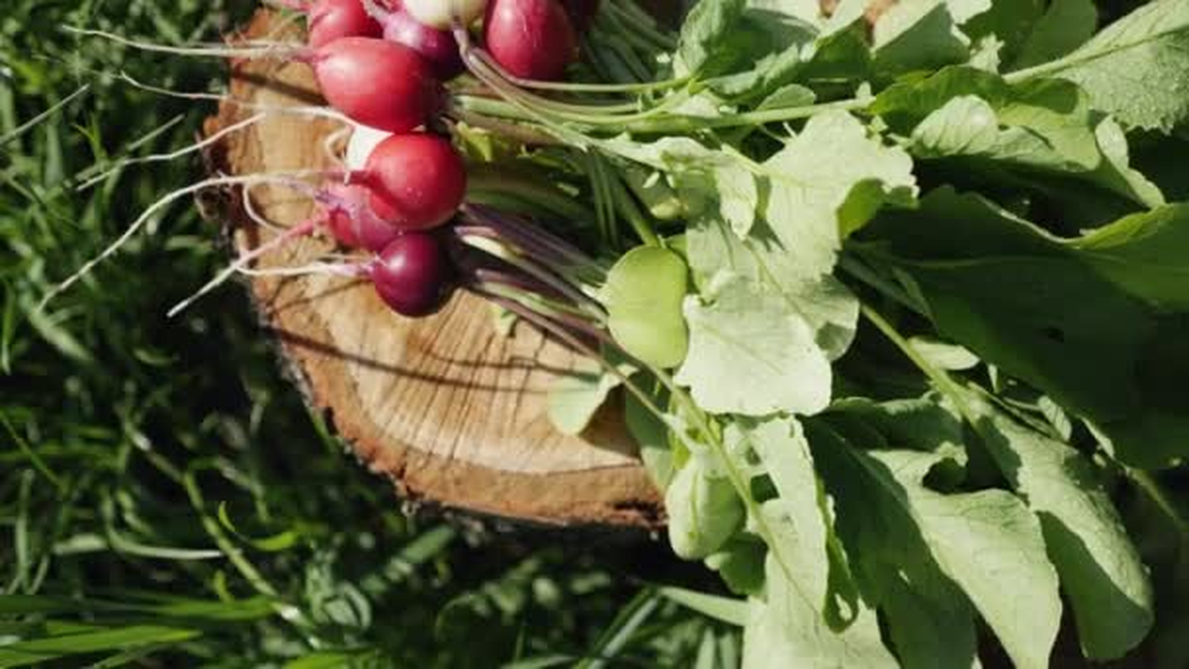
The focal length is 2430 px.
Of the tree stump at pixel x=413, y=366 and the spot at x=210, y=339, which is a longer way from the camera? The spot at x=210, y=339 is the more distant one.
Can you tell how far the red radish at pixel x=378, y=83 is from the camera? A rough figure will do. Around 64 centimeters.
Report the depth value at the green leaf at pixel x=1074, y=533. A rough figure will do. Somewhere near 62 centimeters.
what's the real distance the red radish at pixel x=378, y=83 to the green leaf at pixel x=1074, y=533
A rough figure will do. About 21 centimeters, straight-line.
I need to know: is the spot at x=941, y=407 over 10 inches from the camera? Yes
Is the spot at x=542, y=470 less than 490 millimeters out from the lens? No
